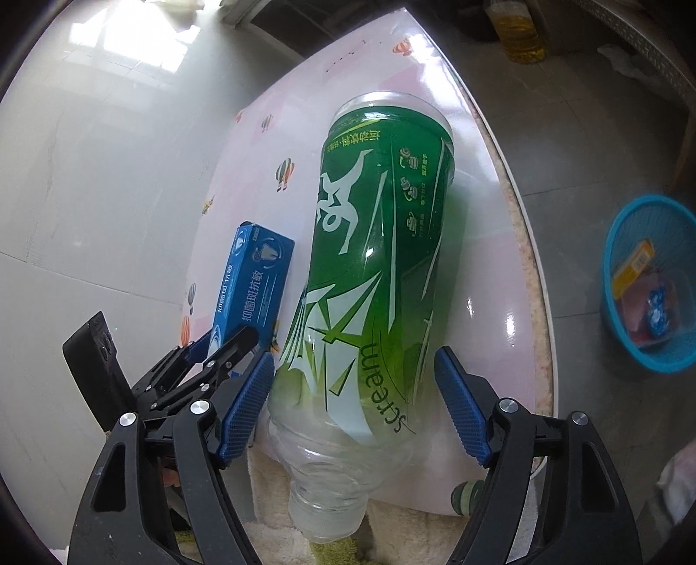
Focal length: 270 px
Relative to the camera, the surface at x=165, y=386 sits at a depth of 173 millimetres.
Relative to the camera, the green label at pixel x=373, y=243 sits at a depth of 101 millimetres.
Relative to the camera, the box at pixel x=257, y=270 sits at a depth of 208 millimetres.
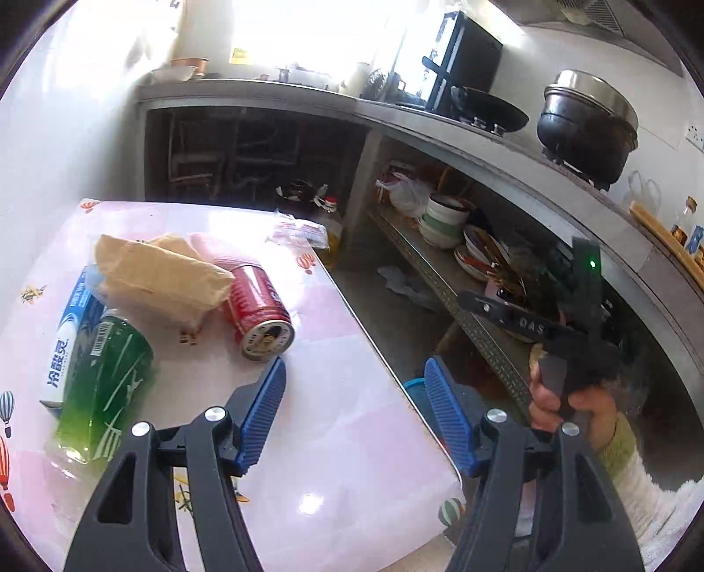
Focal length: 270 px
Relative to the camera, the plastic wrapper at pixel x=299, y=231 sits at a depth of 512 millimetres.
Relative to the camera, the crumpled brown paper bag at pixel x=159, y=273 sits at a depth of 194 millimetres.
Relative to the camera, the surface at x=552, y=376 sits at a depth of 192 millimetres.
